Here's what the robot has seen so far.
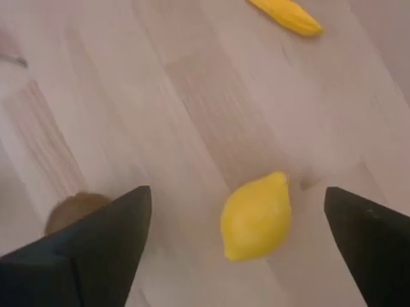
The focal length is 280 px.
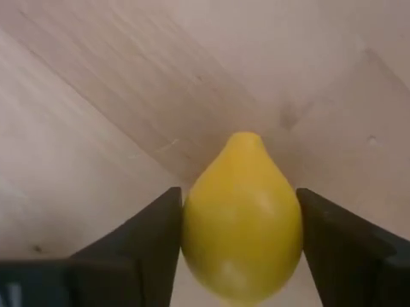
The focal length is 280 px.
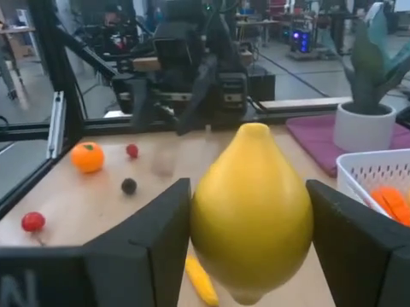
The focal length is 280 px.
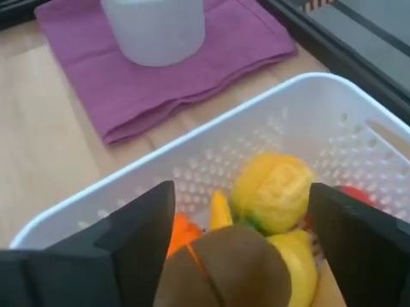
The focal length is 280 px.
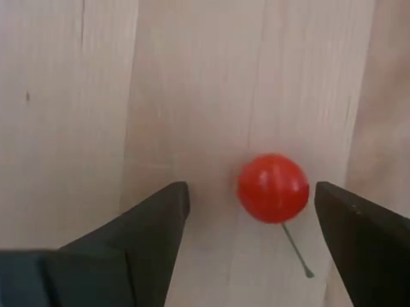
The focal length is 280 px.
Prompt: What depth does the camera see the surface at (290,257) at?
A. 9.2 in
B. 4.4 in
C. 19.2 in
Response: B

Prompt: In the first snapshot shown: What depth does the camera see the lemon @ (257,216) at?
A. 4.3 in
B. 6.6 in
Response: B

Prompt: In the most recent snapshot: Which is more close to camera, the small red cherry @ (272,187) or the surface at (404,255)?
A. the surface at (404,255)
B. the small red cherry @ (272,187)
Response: A

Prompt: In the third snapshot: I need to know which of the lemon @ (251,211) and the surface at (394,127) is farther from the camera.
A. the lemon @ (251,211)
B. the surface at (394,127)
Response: B

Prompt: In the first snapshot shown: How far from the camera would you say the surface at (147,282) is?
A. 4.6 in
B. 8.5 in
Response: B

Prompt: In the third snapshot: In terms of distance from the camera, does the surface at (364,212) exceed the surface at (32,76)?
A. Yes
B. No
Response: B

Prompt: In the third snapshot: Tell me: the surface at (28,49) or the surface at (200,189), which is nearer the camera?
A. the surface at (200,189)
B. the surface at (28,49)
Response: A

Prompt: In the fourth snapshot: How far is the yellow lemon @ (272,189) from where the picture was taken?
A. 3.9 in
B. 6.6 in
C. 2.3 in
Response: B

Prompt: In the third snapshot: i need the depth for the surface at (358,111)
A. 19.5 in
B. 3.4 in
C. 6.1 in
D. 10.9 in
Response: A

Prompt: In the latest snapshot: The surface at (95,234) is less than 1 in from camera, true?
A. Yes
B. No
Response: B

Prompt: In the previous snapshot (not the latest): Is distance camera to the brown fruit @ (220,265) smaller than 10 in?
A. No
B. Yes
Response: B

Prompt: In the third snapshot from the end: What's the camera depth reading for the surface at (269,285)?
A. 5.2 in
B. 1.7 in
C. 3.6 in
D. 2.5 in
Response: C

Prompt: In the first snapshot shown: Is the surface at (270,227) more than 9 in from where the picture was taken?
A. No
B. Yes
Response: A

